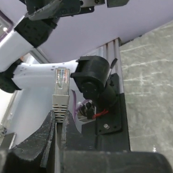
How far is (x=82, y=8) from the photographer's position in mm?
226

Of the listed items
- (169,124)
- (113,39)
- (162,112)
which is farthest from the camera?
(113,39)

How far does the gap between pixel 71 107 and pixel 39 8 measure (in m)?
0.428

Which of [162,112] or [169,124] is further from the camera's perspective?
[162,112]

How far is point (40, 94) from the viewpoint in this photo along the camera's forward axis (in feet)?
2.517

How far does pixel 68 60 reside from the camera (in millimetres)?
793

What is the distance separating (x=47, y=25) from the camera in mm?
312

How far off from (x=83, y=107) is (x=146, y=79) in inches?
7.40

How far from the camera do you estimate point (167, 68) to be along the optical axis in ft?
1.593

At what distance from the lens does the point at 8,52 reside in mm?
410

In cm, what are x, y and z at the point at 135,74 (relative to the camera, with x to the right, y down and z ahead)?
(13.4, -3.2, 53.4)

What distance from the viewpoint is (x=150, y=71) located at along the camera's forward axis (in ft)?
1.675

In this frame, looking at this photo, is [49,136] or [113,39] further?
[113,39]

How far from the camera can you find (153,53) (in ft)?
1.803

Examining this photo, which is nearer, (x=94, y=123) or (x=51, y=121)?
(x=51, y=121)

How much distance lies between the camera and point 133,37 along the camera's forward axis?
700 mm

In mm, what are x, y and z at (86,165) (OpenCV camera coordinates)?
(0, 14, 32)

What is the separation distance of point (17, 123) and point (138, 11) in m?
0.610

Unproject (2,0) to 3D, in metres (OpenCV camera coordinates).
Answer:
(-0.294, -0.302, 0.624)

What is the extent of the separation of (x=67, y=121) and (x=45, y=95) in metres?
0.651

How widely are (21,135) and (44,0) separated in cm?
57.1

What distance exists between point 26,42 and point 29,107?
1.489 feet

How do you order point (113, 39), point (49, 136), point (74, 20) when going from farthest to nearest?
point (113, 39), point (74, 20), point (49, 136)
